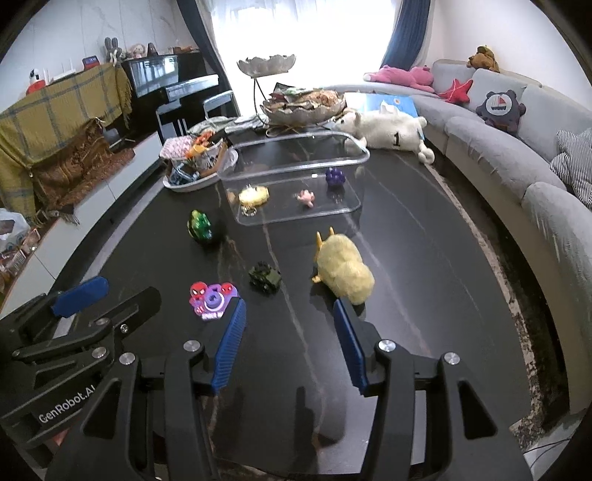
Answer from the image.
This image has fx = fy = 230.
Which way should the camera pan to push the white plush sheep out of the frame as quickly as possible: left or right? Left.
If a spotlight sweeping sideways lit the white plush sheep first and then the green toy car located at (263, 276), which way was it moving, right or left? Left.
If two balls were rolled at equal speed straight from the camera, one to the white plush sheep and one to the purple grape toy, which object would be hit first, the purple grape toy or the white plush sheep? The purple grape toy.
